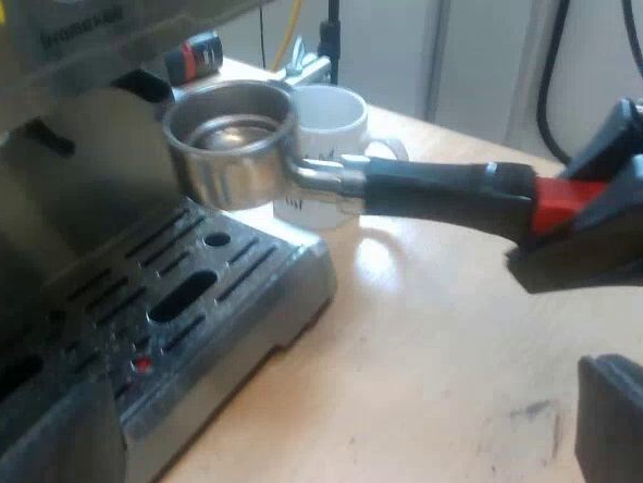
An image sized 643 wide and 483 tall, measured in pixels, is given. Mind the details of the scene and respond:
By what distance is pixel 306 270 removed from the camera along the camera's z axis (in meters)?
0.450

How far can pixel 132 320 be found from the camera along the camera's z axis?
403 millimetres

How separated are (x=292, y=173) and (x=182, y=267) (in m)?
0.173

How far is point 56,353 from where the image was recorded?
1.246ft

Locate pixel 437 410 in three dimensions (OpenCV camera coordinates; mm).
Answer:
(75, 110, 425)

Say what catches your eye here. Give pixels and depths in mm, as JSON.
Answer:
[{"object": "metal holder", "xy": [232, 168], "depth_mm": 282}, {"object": "espresso machine", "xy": [69, 200], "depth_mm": 417}, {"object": "white mug", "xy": [330, 119], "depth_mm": 583}, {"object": "table", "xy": [439, 353], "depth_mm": 463}]

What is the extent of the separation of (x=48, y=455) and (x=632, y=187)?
0.209 meters

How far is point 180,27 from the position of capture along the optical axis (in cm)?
30.3

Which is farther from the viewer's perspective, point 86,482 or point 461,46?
point 461,46

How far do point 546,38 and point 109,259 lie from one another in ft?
3.536

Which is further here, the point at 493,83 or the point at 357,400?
the point at 493,83

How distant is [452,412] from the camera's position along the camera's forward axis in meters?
0.423

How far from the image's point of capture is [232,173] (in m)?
0.283

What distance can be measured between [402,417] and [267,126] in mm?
209

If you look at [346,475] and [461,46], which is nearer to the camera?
[346,475]

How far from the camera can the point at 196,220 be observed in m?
0.480

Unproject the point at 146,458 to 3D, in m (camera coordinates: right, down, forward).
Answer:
(-0.093, 0.116, 0.352)

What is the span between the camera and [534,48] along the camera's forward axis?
1271 millimetres
